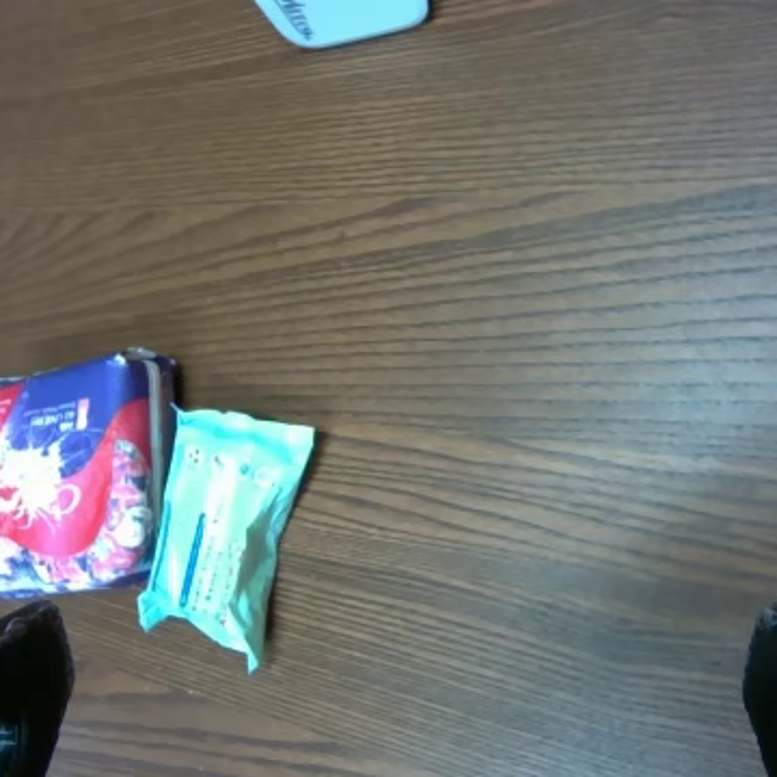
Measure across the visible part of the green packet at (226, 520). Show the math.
Real size ≈ 11.4 cm
Edges: (203, 634), (247, 418)
Size in pixels = sqrt((247 - 203)^2 + (634 - 418)^2) = 220 px
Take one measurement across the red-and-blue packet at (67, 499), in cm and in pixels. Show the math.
Real size ≈ 11.9 cm
Edges: (67, 367), (67, 590)
Size in pixels = 590 - 367 = 223 px
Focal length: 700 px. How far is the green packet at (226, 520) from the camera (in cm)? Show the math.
Depth = focal length * real size / size in pixels = 700 * 11.4 / 220 = 36.3 cm
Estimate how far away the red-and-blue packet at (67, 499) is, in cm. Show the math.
Depth = focal length * real size / size in pixels = 700 * 11.9 / 223 = 37.4 cm
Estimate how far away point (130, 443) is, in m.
0.365
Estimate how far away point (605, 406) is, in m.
0.318
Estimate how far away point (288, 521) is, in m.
0.380
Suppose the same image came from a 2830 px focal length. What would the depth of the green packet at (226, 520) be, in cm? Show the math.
Depth = focal length * real size / size in pixels = 2830 * 11.4 / 220 = 146.6 cm
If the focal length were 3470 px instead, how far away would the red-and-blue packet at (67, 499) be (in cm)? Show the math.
Depth = focal length * real size / size in pixels = 3470 * 11.9 / 223 = 185.2 cm
